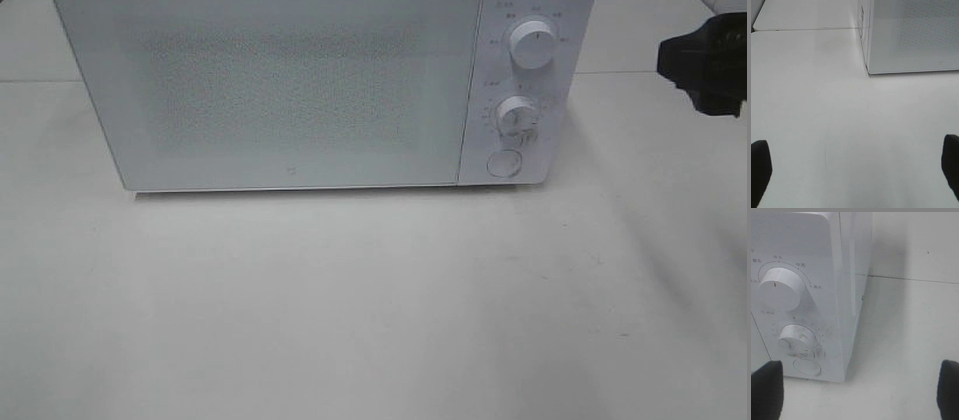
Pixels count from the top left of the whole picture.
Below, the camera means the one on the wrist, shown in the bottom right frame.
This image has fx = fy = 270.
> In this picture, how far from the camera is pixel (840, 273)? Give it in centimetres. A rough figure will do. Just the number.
26
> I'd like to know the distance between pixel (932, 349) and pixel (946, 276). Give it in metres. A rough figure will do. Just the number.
0.19
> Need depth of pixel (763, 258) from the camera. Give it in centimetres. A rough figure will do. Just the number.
23
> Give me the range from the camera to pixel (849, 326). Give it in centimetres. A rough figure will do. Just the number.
35
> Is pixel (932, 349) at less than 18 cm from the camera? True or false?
False.
